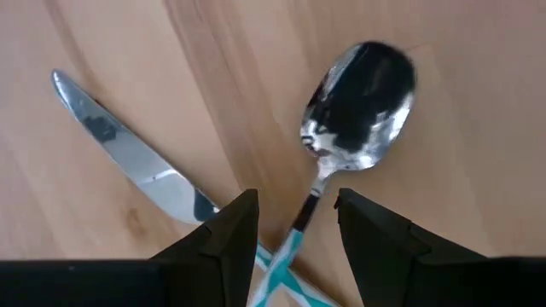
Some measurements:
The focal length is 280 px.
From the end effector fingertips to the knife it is 3 in.
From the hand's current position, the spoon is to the right.
